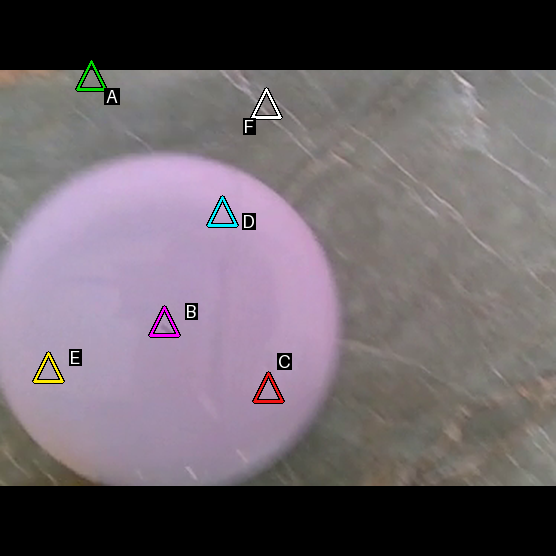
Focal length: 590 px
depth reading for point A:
10 centimeters
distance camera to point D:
8 centimeters
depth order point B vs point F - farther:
Point F
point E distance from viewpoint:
8 centimeters
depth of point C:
8 centimeters
